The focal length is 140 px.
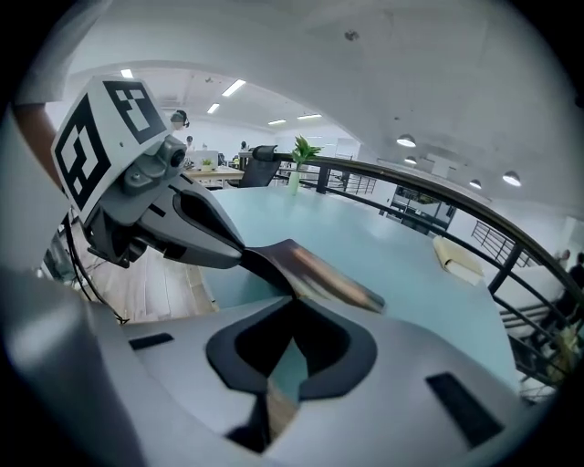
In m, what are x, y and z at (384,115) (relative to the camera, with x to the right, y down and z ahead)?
(2.568, -3.324, 2.896)

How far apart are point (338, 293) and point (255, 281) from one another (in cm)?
12.6

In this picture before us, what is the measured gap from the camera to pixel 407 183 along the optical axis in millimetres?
616

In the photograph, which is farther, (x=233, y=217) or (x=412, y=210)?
(x=412, y=210)

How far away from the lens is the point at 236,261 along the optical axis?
5.00 inches

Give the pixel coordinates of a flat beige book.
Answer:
(460, 257)

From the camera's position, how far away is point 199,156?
4.550 ft

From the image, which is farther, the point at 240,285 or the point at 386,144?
the point at 386,144

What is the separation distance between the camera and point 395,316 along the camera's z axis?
163 mm

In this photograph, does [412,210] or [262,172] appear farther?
[412,210]

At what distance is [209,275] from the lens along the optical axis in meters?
0.187

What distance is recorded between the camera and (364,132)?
3736 mm

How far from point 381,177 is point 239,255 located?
2.877 ft

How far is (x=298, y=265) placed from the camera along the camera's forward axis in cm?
24.1

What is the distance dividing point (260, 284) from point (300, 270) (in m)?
0.073

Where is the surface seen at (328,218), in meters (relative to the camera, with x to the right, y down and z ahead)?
(0.119, -0.041, 0.490)

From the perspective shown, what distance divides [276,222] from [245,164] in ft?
5.872

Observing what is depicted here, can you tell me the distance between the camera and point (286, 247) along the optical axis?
0.287 metres
